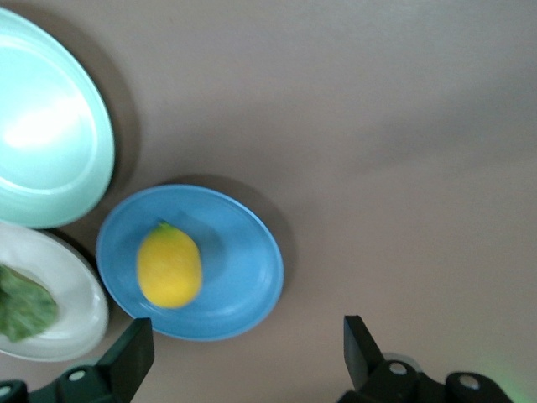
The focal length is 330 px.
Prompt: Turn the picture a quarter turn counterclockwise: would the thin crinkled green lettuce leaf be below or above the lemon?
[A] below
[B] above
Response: [A] below

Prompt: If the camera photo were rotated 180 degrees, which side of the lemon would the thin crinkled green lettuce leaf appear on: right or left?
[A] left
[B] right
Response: [B] right

